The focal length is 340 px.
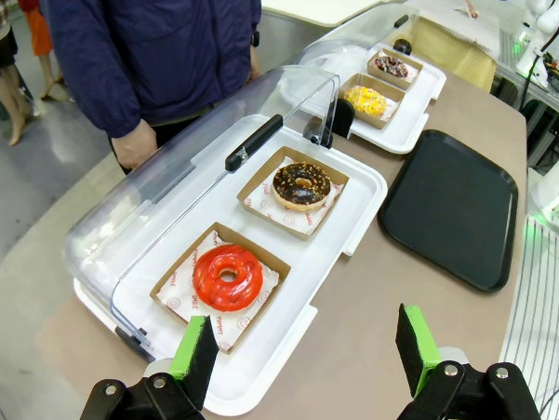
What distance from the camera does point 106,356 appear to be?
37.6 cm

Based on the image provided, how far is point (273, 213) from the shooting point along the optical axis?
524 millimetres

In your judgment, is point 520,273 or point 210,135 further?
point 520,273

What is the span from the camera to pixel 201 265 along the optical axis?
42.5cm

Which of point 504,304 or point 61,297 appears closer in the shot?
point 504,304

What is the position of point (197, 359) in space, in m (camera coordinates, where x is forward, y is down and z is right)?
(0.111, 0.054, -0.030)

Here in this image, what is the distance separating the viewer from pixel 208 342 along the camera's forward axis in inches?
4.96

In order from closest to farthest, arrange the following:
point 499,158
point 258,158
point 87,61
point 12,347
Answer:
point 87,61
point 258,158
point 499,158
point 12,347

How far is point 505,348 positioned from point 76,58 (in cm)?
94.5

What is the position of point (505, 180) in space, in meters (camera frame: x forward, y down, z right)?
(0.645, -0.070, 0.514)

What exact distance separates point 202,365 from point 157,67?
0.584m

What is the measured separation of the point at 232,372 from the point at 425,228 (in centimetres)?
39.1

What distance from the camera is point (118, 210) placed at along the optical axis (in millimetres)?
300

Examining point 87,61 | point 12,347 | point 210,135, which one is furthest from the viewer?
point 12,347

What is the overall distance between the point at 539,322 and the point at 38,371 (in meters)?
1.711

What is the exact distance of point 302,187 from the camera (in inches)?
20.89

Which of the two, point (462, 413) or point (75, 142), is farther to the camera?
point (75, 142)

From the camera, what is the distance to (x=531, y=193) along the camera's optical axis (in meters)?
0.815

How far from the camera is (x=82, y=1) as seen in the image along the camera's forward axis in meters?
0.391

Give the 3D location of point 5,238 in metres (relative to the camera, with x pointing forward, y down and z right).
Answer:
(1.375, 0.145, -1.472)

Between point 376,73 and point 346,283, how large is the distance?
58.8cm

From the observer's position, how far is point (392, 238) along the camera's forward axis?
0.524 m

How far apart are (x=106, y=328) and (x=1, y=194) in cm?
185.2
